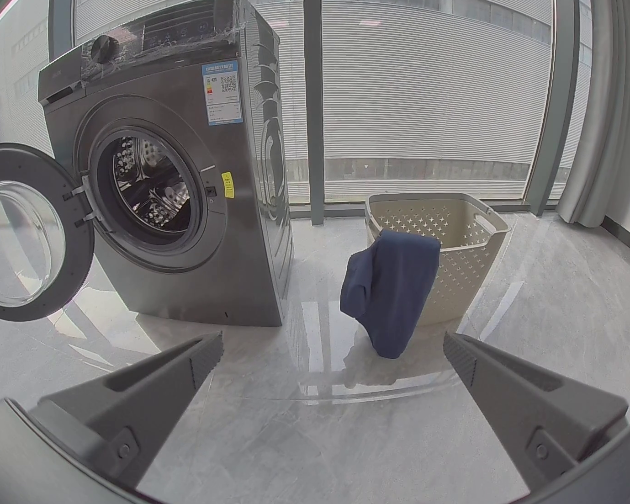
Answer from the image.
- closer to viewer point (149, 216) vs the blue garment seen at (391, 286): The blue garment seen at (391, 286).
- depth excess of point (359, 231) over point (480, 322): 48.4cm.
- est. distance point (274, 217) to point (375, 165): 82.0cm.
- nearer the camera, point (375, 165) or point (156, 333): Point (156, 333).
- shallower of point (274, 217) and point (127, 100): Point (127, 100).
